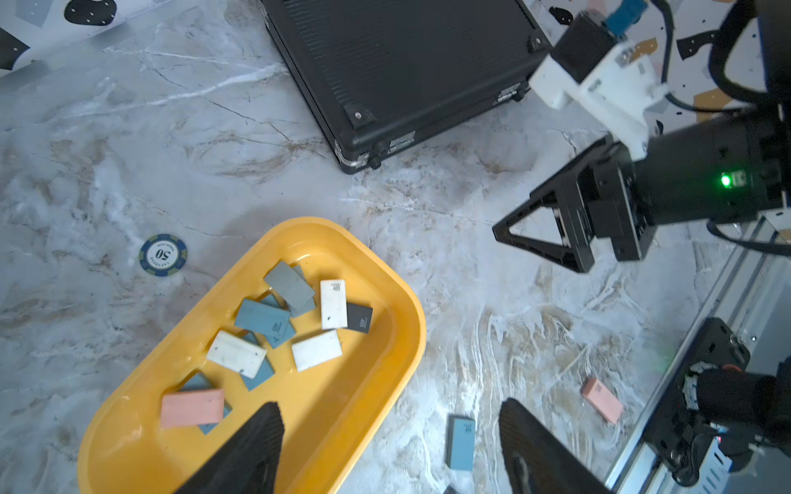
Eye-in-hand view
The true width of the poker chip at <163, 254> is 1.7 inches.
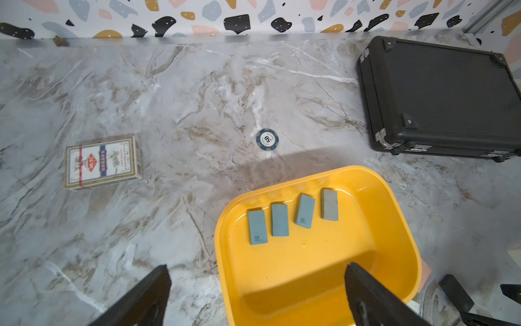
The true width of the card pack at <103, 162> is 2.4 inches.
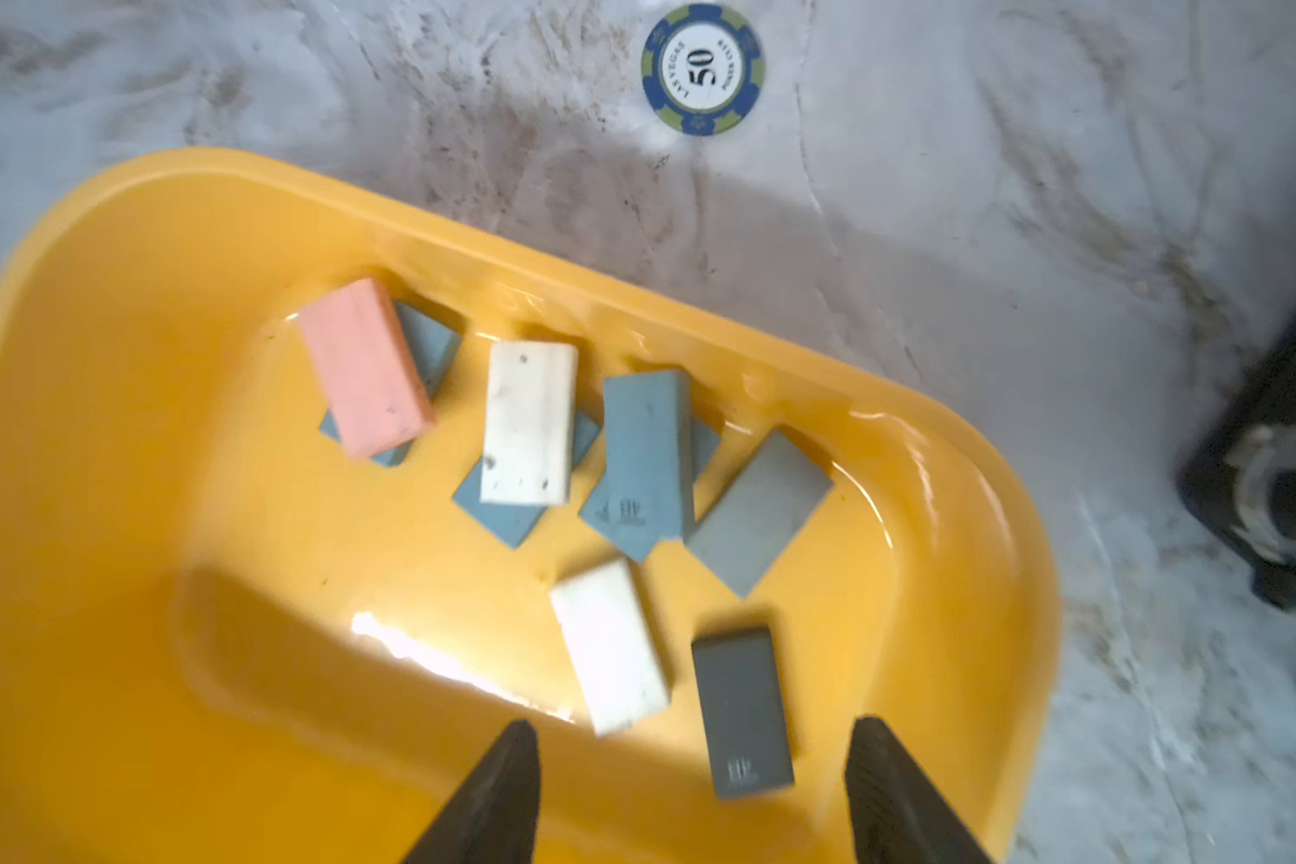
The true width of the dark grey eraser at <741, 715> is 1.0 inches.
